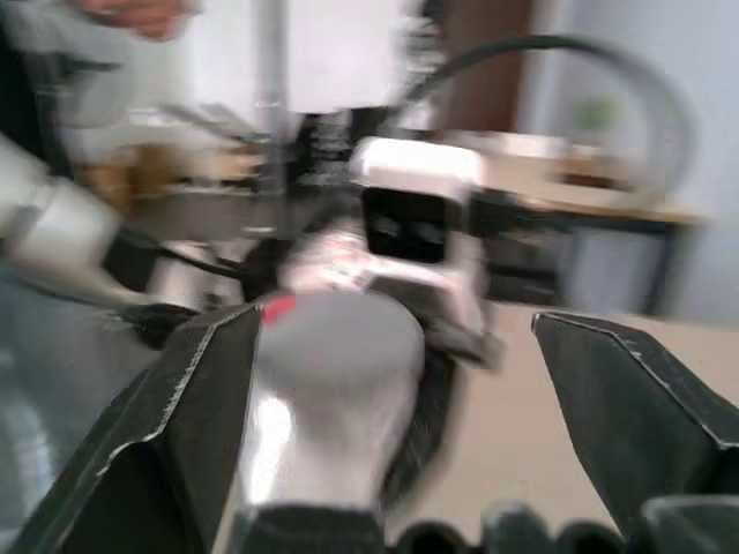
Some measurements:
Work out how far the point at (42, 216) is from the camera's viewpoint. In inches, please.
The camera is 10.9 in from the point at (42, 216).
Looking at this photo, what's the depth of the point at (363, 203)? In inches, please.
7.3 in.
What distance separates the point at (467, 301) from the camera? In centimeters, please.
Roughly 18.3 cm from the viewpoint.
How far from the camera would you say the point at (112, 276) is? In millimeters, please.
About 295 mm.
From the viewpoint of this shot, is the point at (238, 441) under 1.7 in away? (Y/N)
N
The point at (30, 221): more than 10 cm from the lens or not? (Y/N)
Y
